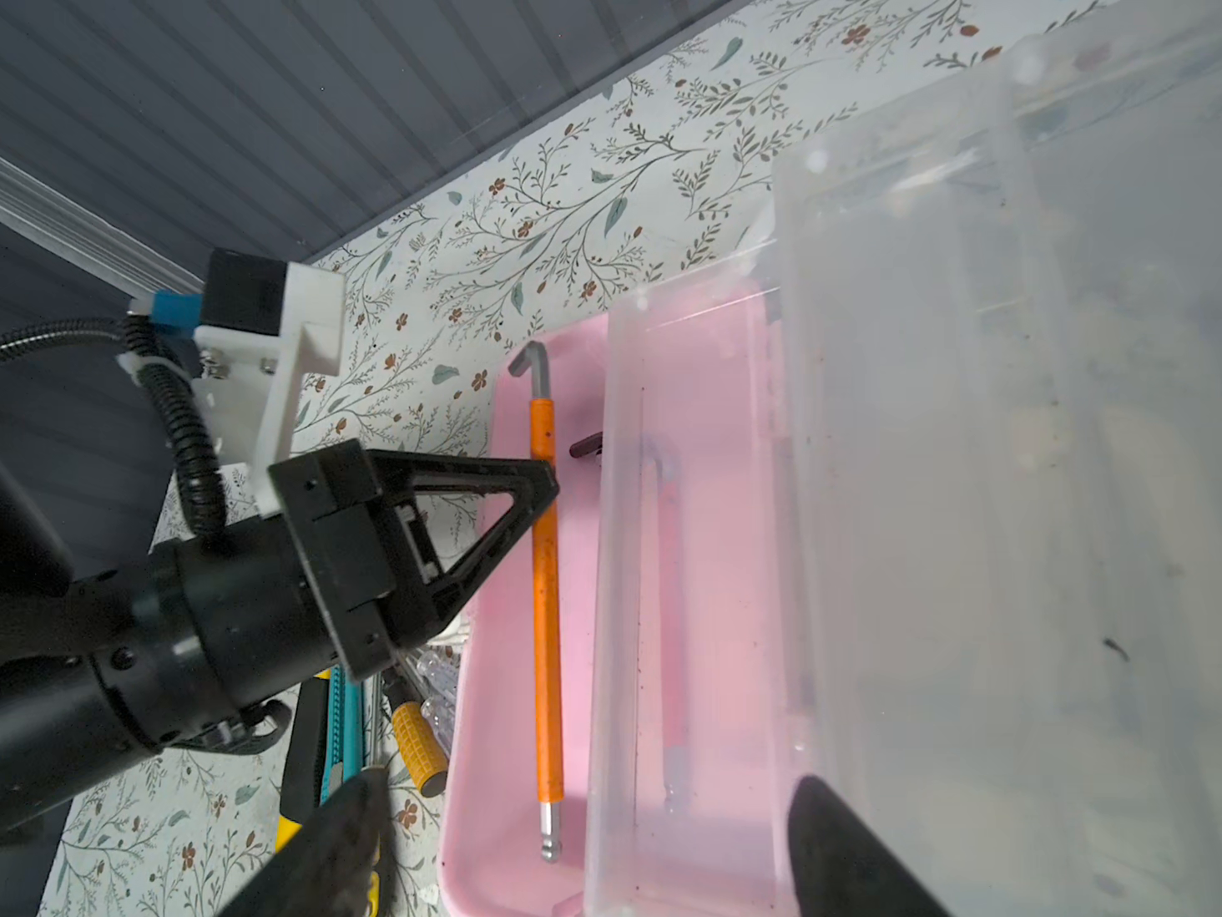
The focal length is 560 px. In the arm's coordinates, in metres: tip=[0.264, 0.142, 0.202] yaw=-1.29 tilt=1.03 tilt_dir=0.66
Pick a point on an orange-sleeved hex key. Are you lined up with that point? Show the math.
Orange-sleeved hex key: at (542, 391)
Spot straight below the gripper: (810, 788)
Gap right in the image ~ -0.065 m
Gap up in the image ~ 0.149 m
Image right, in the arm's axes = (cos(yaw), sin(yaw)) = (cos(-1.29), sin(-1.29)) = (0.277, -0.961)
Image up, in the arm's axes = (-sin(yaw), cos(yaw)) = (0.961, 0.277)
Move = gap right * image right + gap up * image up = -0.065 * (0.277, -0.961) + 0.149 * (0.961, 0.277) = (0.125, 0.104) m
New position = tip + move = (0.264, 0.142) + (0.125, 0.104) = (0.389, 0.246) m
Length of the move = sqrt(0.125**2 + 0.104**2) = 0.163 m
Lined up (within 0.02 m)? 0.163 >= 0.02, so no
